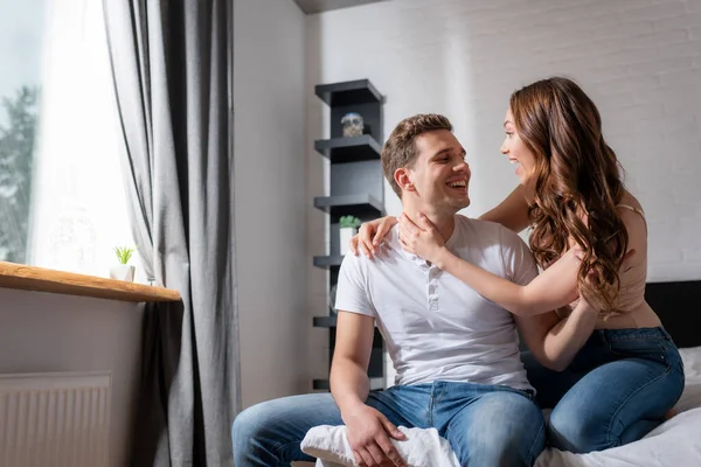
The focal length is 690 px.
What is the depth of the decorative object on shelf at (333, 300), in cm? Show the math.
Edge pixels: (333, 285), (333, 315)
Physical size ≈ 15.4 cm
Size in the image = 315 - 285 = 30 px
Depth = focal length × physical size / size in the image = 690 × 15.4 / 30 = 354.2 cm
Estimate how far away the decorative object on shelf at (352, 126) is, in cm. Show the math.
Edge pixels: (352, 112), (352, 137)
Physical size ≈ 12.6 cm
Size in the image = 137 - 112 = 25 px
Depth = focal length × physical size / size in the image = 690 × 12.6 / 25 = 347.8 cm
